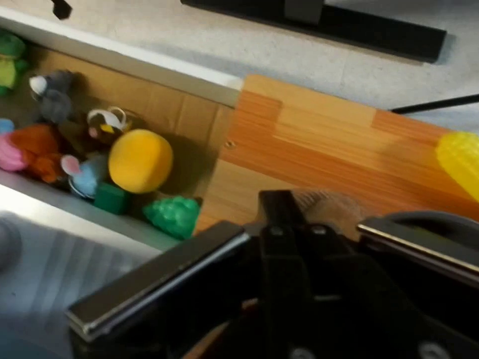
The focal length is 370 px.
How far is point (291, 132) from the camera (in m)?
0.30
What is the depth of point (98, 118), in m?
0.39
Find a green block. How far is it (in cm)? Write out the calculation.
Pixel: (110, 198)
Edge pixels: (96, 193), (127, 204)
Size in the image = √((127 − 96)² + (204 − 193)²) = 33 px
True size ≈ 3.6 cm
Distance from the camera = focal length × true size / size in the image = 370 × 3.6 / 33 = 40.4 cm
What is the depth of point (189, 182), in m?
0.42
